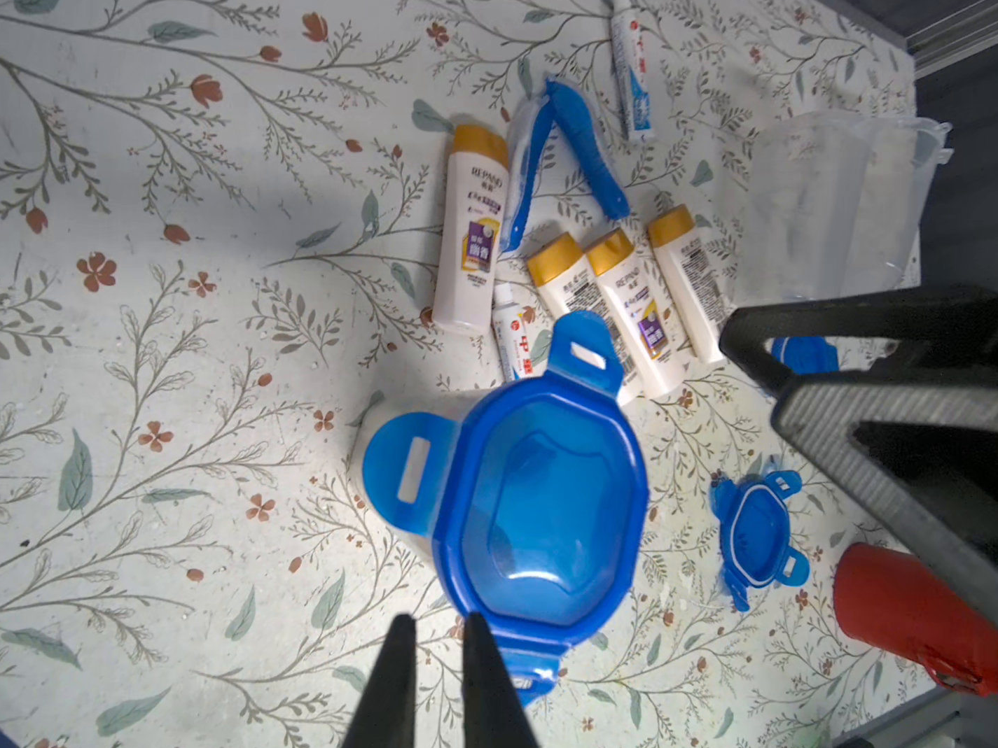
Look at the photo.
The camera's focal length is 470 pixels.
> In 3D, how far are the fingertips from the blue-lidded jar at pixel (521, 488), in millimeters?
Distance is 59 mm.
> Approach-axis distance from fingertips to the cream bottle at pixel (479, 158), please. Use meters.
Still 0.247 m.
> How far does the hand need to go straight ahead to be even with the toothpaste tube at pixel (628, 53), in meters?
About 0.355 m, forward only.
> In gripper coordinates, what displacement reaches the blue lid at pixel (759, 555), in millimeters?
You'd move 290 mm right, 237 mm down and 240 mm forward.
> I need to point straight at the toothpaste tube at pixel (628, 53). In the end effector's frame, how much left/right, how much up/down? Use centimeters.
You'd move 14.8 cm right and 12.8 cm up.
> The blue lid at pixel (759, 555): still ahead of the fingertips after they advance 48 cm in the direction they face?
No.
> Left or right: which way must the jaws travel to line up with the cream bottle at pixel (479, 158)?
The cream bottle at pixel (479, 158)? right.
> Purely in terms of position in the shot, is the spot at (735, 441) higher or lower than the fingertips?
In the shot, the spot at (735, 441) appears higher than the fingertips.
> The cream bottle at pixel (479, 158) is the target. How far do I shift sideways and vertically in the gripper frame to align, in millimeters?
Go 29 mm right and 67 mm up.
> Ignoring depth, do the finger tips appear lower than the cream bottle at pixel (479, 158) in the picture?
Yes.
